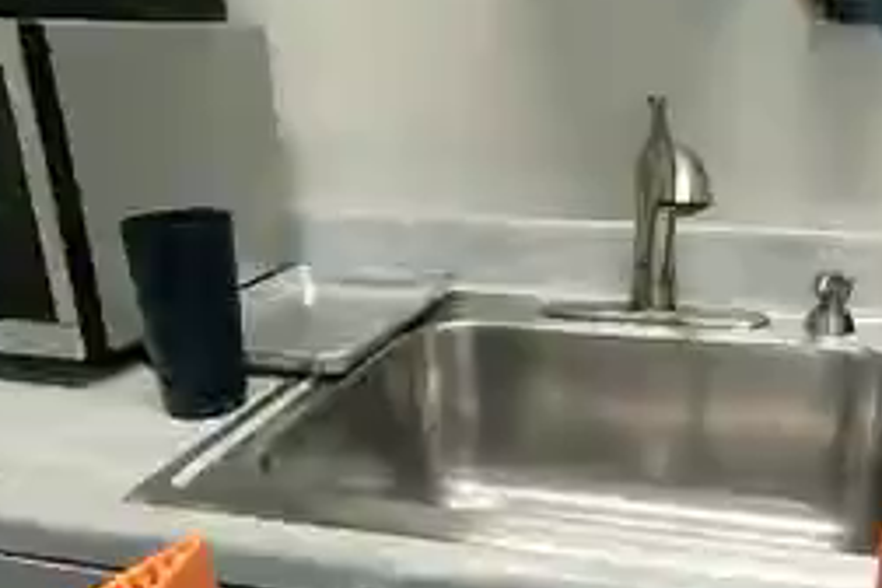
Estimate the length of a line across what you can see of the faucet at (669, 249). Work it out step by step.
Physical size ≈ 19.1 cm
Endpoints: (666, 317), (675, 142)
Size in pixels = √((675 − 666)² + (317 − 142)²) = 175 px
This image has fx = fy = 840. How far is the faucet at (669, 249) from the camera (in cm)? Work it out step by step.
Distance from the camera = focal length × physical size / size in pixels = 840 × 19.1 / 175 = 91.7 cm
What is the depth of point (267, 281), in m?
1.045
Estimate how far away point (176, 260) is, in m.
0.666
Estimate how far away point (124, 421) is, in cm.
71.7
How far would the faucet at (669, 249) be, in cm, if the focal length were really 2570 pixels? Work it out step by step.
Distance from the camera = focal length × physical size / size in pixels = 2570 × 19.1 / 175 = 280.5 cm
